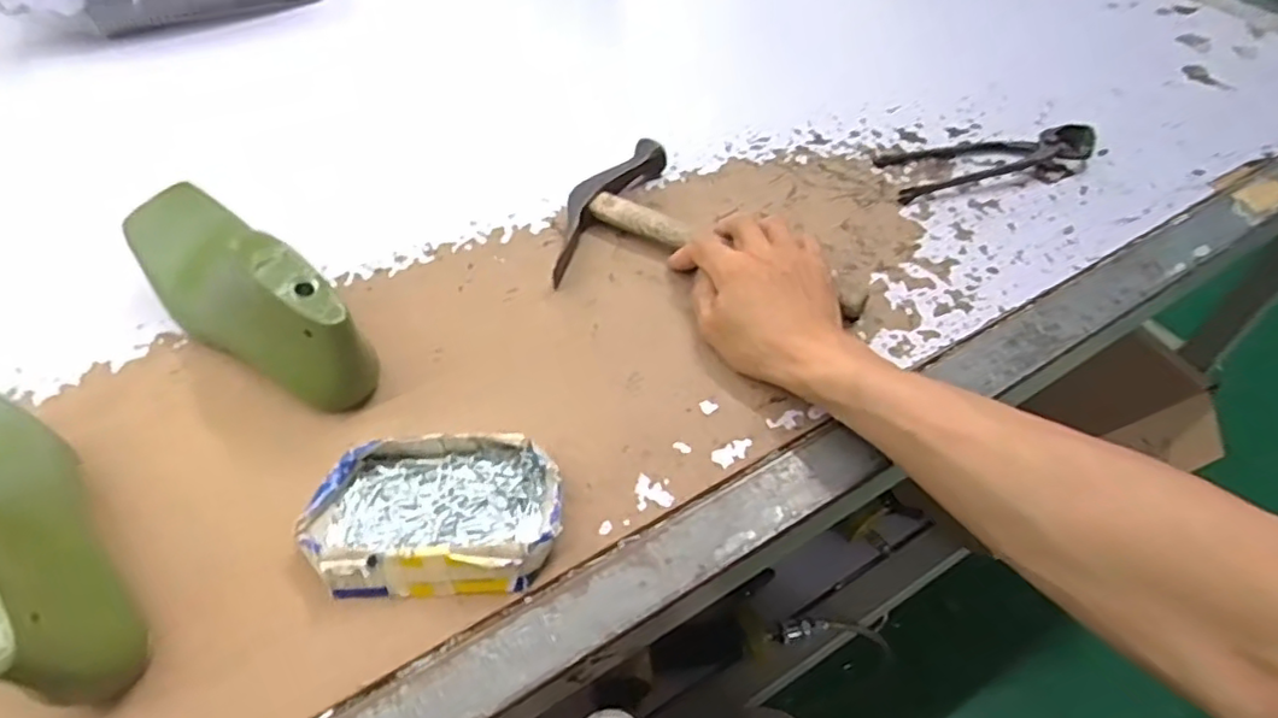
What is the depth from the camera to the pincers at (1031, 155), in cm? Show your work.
Edges: (877, 167), (1096, 132)
Actual span across the view ≈ 18.0 cm
Span in the image = sqrt((1096 - 877)^2 + (167 - 132)^2) = 222 px
Focal length ≈ 720 px
Depth = focal length * actual span / span in the image = 720 * 18.0 / 222 = 58.4 cm
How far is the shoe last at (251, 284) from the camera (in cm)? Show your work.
Edges: (123, 222), (378, 386)
Actual span across the view ≈ 19.3 cm
Span in the image = sqrt((378 - 123)^2 + (386 - 222)^2) = 303 px
Depth = focal length * actual span / span in the image = 720 * 19.3 / 303 = 45.9 cm
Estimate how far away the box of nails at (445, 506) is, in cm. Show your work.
Edges: (295, 525), (562, 525)
Actual span across the view ≈ 14.2 cm
Span in the image = 562 - 295 = 267 px
Depth = focal length * actual span / span in the image = 720 * 14.2 / 267 = 38.3 cm
